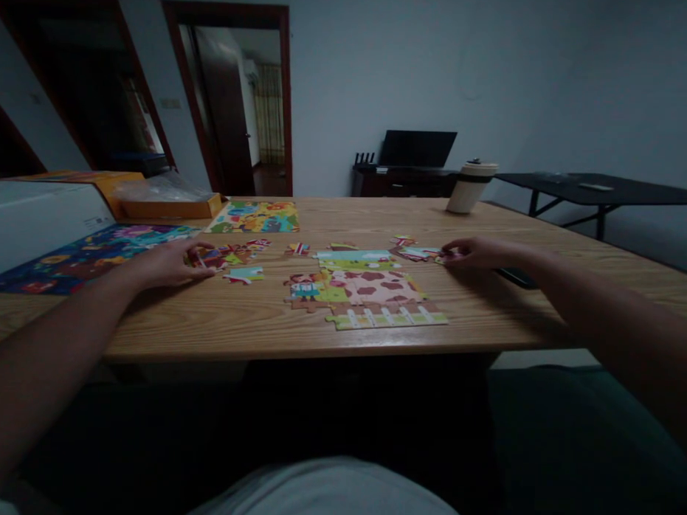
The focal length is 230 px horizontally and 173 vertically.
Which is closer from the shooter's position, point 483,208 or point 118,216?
point 118,216

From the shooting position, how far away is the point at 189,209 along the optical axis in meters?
0.577

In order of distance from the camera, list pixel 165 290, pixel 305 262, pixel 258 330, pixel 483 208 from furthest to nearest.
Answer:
pixel 483 208
pixel 305 262
pixel 165 290
pixel 258 330

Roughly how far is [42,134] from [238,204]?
242.9cm

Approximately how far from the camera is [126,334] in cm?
25.0

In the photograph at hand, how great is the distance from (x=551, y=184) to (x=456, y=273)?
191.1cm

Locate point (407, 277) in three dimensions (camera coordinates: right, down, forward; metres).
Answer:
(0.109, 0.046, 0.432)

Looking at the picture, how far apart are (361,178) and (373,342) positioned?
8.525ft

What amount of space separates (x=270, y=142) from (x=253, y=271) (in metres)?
6.786

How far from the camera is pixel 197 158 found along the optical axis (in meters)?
2.204

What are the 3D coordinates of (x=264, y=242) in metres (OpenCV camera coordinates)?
(-0.177, -0.045, 0.500)

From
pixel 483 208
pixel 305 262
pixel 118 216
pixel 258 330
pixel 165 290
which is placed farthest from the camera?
pixel 483 208

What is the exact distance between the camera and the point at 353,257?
0.476 metres

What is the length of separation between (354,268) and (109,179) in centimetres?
69.5

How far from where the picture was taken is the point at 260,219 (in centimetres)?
62.0

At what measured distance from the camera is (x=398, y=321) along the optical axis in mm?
330

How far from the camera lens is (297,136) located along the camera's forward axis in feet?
7.459

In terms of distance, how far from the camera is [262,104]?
489.7 centimetres

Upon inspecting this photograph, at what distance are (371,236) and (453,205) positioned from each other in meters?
0.428

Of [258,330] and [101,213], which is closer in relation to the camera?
[258,330]

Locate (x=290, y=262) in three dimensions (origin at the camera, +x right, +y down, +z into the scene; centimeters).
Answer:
(-10.2, 1.4, 43.6)

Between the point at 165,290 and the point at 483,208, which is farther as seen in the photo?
the point at 483,208

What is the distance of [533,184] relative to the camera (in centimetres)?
178.1
